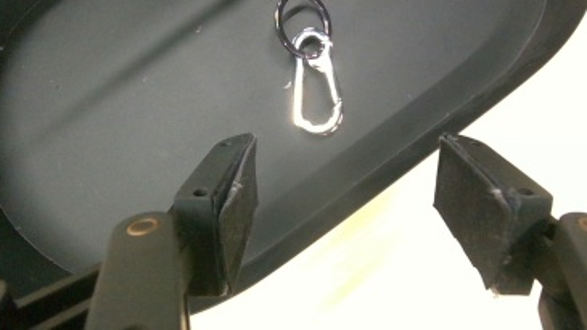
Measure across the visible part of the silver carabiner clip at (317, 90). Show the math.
Physical span ≈ 4.8 cm
Edge pixels: (317, 31), (317, 134)
Span in pixels = 134 − 31 = 103 px
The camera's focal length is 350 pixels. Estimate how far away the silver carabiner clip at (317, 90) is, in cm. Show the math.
Depth = focal length × physical span ÷ span in pixels = 350 × 4.8 ÷ 103 = 16.3 cm
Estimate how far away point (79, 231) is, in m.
0.153
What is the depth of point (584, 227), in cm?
6.6
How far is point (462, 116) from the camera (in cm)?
16.7
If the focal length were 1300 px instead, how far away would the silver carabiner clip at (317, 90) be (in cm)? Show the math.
Depth = focal length × physical span ÷ span in pixels = 1300 × 4.8 ÷ 103 = 60.6 cm
